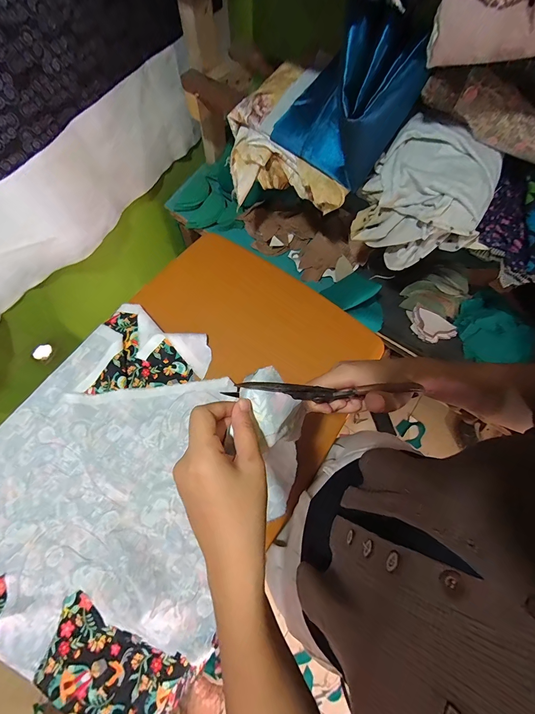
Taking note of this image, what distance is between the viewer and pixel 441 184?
45.1 centimetres

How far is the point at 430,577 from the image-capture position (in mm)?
184

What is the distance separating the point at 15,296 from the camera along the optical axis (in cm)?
70.5

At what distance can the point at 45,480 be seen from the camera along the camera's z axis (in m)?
0.513

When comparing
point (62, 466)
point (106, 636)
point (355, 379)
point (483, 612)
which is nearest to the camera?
point (483, 612)

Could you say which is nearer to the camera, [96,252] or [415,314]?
[415,314]

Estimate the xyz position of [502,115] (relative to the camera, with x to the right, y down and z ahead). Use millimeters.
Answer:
(316, -325, 417)

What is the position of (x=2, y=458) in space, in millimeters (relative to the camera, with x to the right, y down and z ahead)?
(-444, 171, 520)

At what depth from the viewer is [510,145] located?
44.0 centimetres

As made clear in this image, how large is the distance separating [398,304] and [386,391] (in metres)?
0.538

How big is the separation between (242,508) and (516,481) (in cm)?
18.3

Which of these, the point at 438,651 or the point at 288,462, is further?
the point at 288,462

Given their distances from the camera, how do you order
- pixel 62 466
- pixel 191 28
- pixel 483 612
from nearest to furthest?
pixel 483 612 → pixel 62 466 → pixel 191 28

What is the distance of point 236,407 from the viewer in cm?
24.8

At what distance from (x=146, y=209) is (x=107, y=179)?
0.179 m

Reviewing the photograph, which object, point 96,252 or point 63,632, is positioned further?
point 96,252

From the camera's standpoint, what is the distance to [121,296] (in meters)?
0.977

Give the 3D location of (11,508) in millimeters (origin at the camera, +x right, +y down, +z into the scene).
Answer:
(-409, 243, 496)

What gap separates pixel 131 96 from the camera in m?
0.662

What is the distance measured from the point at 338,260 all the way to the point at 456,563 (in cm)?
68.5

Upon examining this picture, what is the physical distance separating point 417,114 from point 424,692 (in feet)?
2.108

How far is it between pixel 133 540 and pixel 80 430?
0.198 metres

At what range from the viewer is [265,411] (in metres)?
0.263
